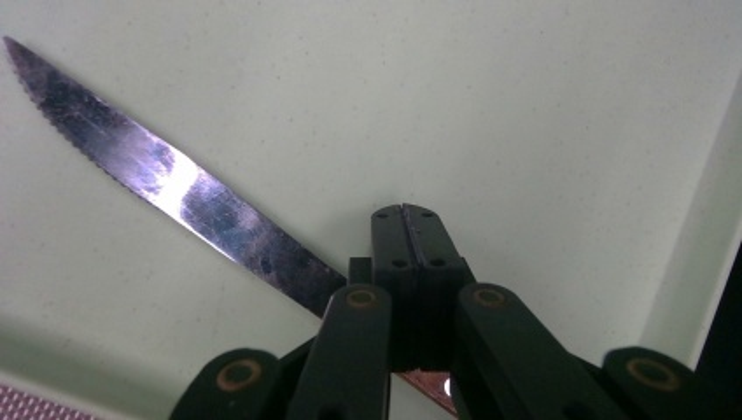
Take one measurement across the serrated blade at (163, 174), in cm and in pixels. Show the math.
Physical span ≈ 1.6 cm
Edges: (146, 199), (179, 152)
Span in the image = √((179 − 146)² + (199 − 152)²) = 57 px
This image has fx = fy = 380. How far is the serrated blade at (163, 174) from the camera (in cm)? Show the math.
Distance from the camera = focal length × physical span ÷ span in the image = 380 × 1.6 ÷ 57 = 10.7 cm
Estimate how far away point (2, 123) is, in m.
0.100
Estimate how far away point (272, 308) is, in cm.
9.9
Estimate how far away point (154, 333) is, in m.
0.105
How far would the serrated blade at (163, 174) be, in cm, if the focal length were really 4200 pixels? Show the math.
Distance from the camera = focal length × physical span ÷ span in the image = 4200 × 1.6 ÷ 57 = 117.9 cm
